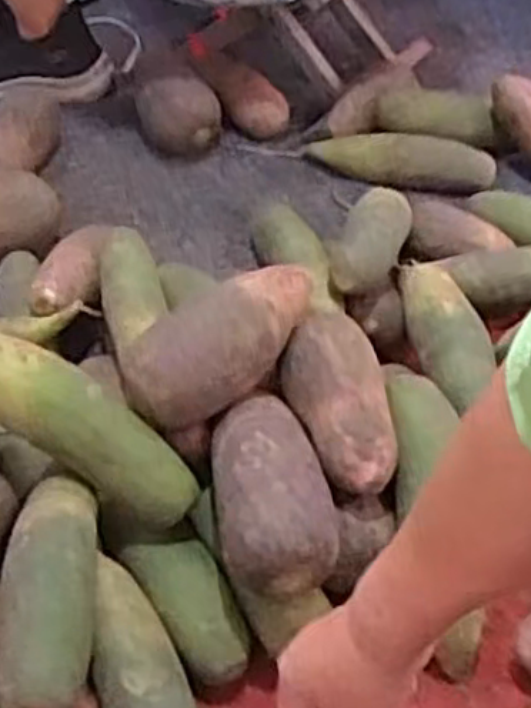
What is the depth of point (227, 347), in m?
0.692
